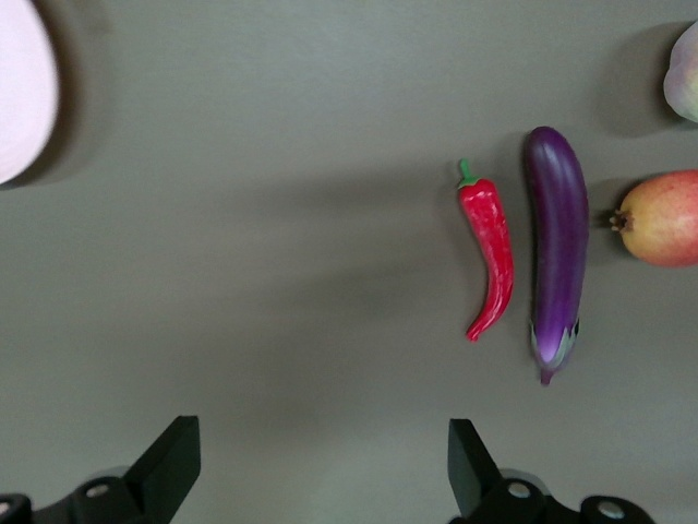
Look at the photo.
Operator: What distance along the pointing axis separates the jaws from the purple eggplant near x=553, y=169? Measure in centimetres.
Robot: approx. 17.6 centimetres
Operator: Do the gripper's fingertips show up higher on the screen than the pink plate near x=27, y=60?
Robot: no
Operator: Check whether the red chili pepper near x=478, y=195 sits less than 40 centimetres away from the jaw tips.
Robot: yes
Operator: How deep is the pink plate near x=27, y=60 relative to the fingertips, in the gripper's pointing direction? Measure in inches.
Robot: approx. 6.7 inches
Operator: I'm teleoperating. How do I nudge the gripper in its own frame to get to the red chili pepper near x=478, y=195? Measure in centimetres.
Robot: right by 11.4 centimetres, up by 10.4 centimetres, forward by 19.6 centimetres
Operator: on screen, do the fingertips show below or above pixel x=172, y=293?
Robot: below
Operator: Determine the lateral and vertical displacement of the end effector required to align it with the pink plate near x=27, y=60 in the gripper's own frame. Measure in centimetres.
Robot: left by 23.4 centimetres, up by 20.3 centimetres
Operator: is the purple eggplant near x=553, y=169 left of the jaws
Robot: no
